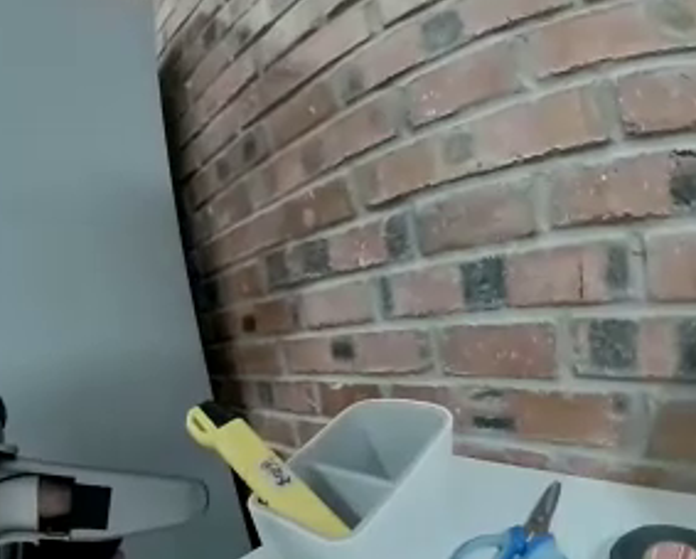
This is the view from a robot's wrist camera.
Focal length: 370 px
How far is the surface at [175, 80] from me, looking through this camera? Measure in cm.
63.7 cm
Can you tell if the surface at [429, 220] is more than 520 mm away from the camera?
no
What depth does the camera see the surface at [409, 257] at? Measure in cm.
36.6 cm
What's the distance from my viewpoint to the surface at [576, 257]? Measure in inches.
10.6 in
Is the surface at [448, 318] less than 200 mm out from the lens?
no
